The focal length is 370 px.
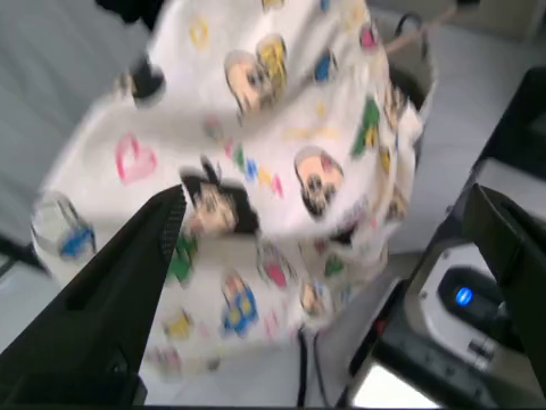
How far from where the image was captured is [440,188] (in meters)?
1.28

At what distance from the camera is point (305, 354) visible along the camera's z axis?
3.548 ft

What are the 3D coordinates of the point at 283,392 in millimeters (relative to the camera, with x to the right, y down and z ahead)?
(33, 554, 1086)

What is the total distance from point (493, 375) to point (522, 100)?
382mm

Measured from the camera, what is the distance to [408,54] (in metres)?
1.05

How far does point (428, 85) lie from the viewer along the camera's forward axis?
0.98m

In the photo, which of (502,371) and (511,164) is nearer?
(502,371)

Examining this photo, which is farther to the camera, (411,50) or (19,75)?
(19,75)

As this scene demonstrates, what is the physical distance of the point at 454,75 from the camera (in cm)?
151.9

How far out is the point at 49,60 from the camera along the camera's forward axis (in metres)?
1.32

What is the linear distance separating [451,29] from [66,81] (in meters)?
1.63

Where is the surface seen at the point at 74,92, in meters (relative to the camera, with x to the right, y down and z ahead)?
(-0.743, -0.421, 1.430)

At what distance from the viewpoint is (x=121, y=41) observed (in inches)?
57.90

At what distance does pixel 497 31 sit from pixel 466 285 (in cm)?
159.3

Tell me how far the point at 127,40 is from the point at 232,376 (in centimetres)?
131.0

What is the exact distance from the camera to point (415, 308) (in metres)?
0.43

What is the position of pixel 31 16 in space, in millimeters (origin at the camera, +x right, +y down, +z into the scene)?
(-772, -604, 1226)

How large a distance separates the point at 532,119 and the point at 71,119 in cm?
148.1

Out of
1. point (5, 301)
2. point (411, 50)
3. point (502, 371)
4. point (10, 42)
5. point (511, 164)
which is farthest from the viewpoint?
point (5, 301)

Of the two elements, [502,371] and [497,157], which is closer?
[502,371]

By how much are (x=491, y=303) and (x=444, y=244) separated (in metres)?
0.09

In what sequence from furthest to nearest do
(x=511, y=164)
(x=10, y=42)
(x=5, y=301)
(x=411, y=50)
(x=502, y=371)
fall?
1. (x=5, y=301)
2. (x=10, y=42)
3. (x=411, y=50)
4. (x=511, y=164)
5. (x=502, y=371)

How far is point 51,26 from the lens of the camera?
128.0 cm
